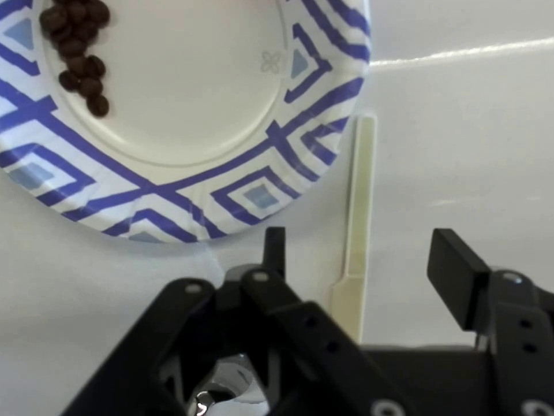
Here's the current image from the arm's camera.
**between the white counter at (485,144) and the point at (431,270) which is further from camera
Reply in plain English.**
The white counter at (485,144) is further away.

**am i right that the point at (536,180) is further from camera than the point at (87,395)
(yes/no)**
yes

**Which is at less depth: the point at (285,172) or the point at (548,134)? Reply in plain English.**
The point at (285,172), I think.

